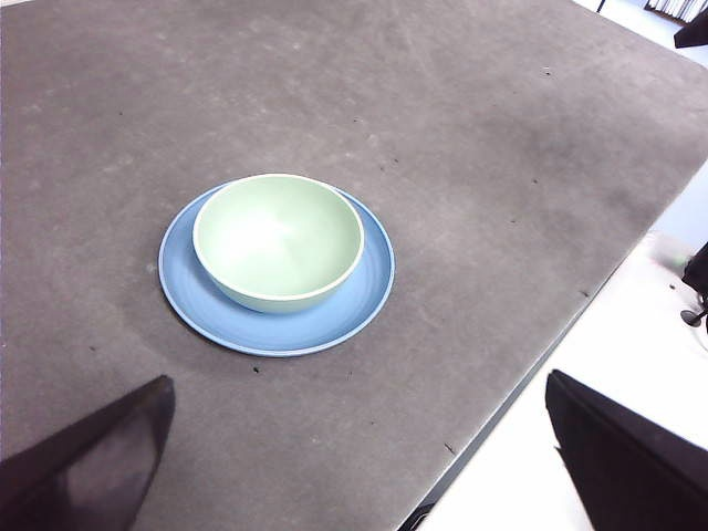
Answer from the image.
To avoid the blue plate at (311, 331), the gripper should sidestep right.
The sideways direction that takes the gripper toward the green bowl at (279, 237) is left.
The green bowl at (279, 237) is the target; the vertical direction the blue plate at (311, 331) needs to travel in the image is up.
